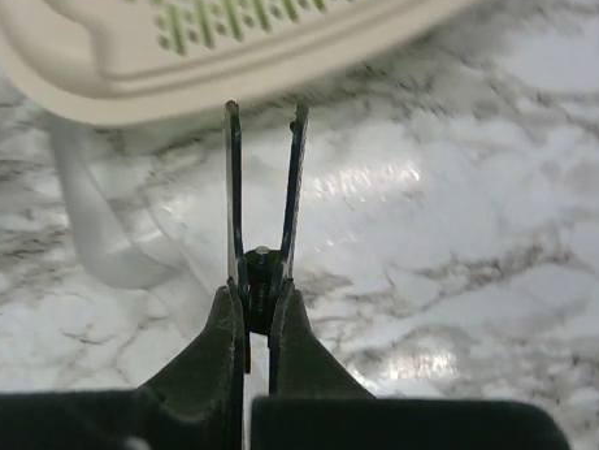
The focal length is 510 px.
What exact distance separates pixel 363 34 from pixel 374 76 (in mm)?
92

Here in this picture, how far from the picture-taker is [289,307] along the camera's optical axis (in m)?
0.13

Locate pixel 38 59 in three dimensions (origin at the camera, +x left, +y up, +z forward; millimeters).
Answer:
(118, 75, 227)

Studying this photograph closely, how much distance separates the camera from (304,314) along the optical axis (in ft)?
0.42

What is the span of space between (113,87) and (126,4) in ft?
0.13

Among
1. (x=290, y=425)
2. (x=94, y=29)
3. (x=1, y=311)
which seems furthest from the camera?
(x=1, y=311)

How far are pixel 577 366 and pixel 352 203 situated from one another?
0.18 metres

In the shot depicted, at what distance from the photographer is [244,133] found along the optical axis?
1.061 ft

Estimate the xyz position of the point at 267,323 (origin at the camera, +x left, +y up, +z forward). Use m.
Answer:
(0.008, -0.023, 0.121)

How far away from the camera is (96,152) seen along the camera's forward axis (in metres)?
0.32

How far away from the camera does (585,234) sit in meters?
0.33

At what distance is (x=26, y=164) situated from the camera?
0.32 metres

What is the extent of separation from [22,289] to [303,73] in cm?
22.4

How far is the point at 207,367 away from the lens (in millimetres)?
90

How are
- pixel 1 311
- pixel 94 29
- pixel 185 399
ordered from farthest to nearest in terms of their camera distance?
pixel 1 311 → pixel 94 29 → pixel 185 399

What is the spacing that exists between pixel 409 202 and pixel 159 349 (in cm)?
18.4

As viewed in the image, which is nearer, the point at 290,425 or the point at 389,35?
the point at 290,425

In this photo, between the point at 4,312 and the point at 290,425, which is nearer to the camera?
the point at 290,425

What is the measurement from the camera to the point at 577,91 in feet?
1.09

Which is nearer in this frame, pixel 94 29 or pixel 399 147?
pixel 94 29

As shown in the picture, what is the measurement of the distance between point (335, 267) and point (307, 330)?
0.696 feet

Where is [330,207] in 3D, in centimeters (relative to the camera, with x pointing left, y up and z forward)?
(-1.9, 1.1, 32.4)

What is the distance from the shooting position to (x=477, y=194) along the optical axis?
0.33 m
